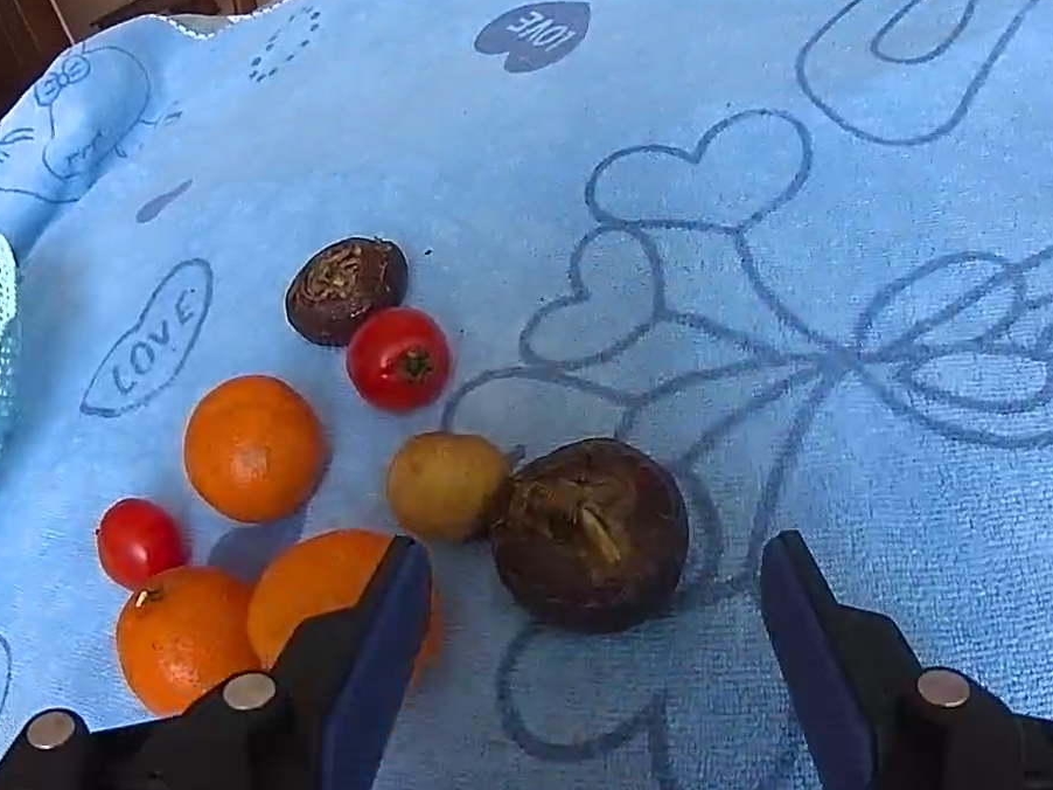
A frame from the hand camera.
gripper opening for the dark brown round fruit located at [592, 524] - 1.5 in
nearer the camera, the dark brown round fruit located at [592, 524] or the blue towel located at [891, 207] - the dark brown round fruit
